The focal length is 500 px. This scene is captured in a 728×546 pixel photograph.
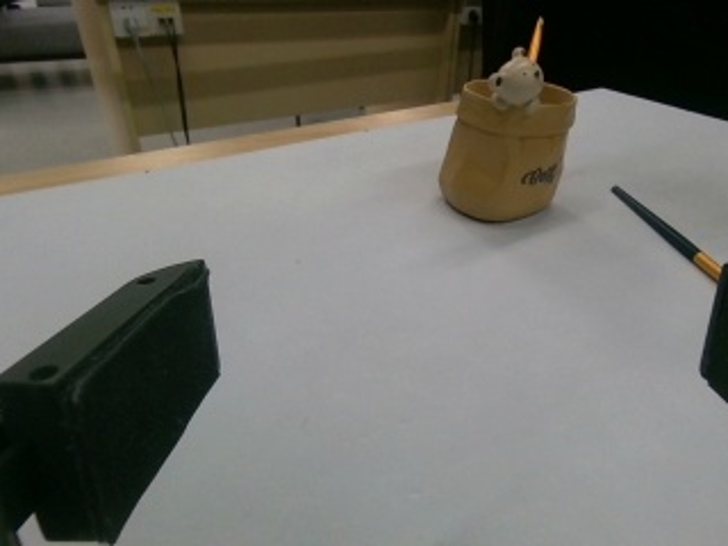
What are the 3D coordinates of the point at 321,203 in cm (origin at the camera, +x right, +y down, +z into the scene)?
(-2.8, -4.8, 34.8)

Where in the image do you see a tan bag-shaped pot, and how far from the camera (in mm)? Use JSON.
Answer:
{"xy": [506, 155], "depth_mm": 297}

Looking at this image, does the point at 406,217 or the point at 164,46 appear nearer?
the point at 406,217

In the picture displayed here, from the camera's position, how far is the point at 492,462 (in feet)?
0.571

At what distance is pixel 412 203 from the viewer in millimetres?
350

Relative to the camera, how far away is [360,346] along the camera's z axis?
0.225 m

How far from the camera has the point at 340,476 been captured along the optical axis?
171 mm

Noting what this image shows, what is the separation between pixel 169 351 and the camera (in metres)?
0.079

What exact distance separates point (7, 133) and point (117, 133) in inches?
49.88

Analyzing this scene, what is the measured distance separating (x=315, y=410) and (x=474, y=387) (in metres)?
0.066

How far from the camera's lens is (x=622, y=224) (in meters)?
0.327

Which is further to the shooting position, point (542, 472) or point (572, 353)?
point (572, 353)

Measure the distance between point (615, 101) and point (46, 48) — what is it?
11.074 feet

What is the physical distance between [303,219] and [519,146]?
0.144 m

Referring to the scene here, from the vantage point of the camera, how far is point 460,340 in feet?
0.751

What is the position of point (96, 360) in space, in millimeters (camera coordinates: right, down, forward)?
(-33, 11, 65)

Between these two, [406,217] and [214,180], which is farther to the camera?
[214,180]

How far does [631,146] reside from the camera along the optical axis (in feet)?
1.511
